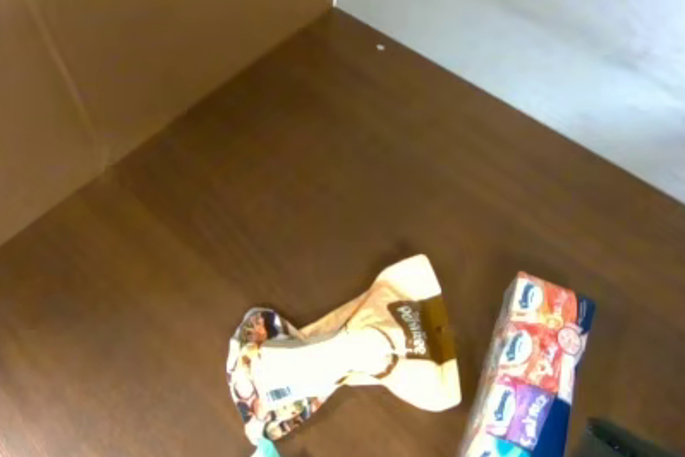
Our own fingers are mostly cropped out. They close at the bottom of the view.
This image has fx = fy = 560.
Euclidean distance to the beige snack packet located at <378, 342> from fingertips:
43.1 centimetres
